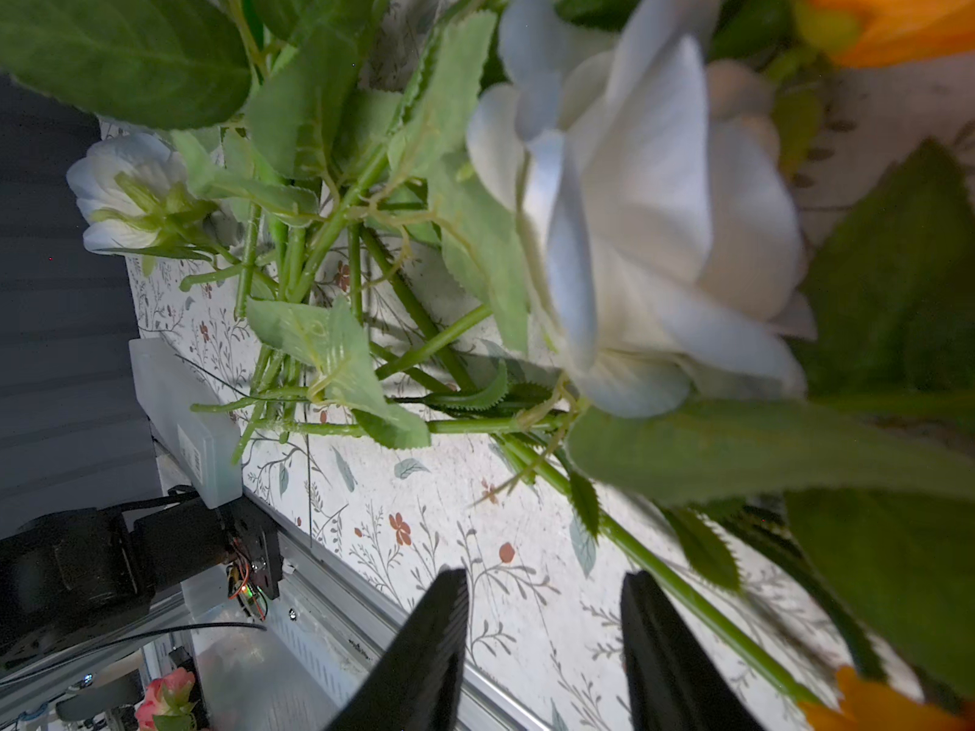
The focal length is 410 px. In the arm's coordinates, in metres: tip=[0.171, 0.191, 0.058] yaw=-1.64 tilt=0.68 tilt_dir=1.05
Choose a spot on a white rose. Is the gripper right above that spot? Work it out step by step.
White rose: pixel (128, 171)
Where the gripper would land: (607, 533)
Offset right in the picture ≈ -0.337 m
Offset up in the picture ≈ 0.126 m
Picture right, in the arm's axes = (cos(yaw), sin(yaw)) = (cos(-1.64), sin(-1.64)) = (-0.069, -0.998)
Picture up, in the arm's axes = (-sin(yaw), cos(yaw)) = (0.998, -0.069)
Move = offset right × picture right + offset up × picture up = -0.337 × (-0.069, -0.998) + 0.126 × (0.998, -0.069) = (0.149, 0.328) m
Goal = tip + move = (0.171, 0.191) + (0.149, 0.328) = (0.320, 0.519) m
Length of the move = √(0.149² + 0.328²) = 0.360 m
Lined up (within 0.02 m)? 0.360 ≥ 0.02, so no
